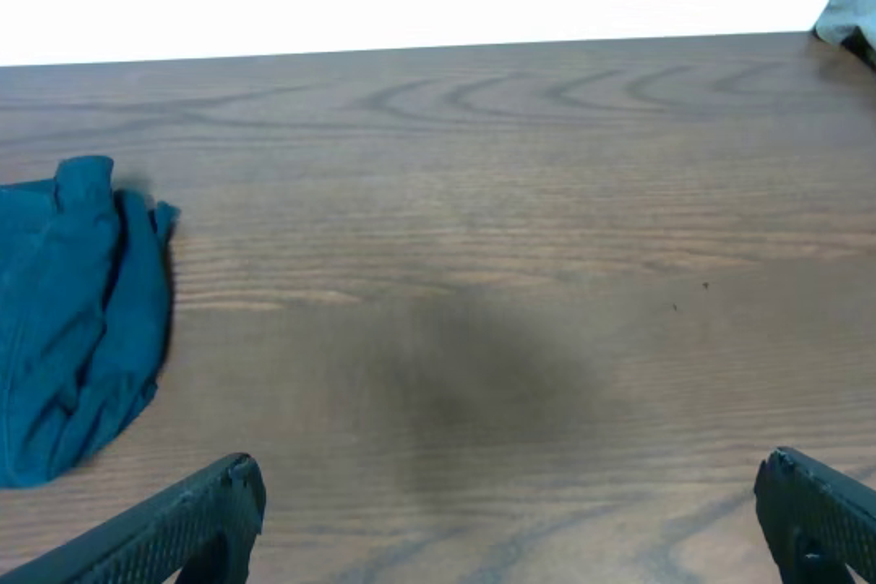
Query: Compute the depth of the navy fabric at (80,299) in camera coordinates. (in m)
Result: Estimated at 0.377 m.
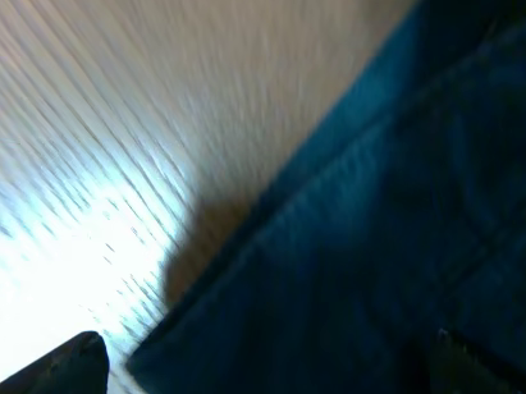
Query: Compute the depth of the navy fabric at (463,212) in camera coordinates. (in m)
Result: Estimated at 0.119 m.
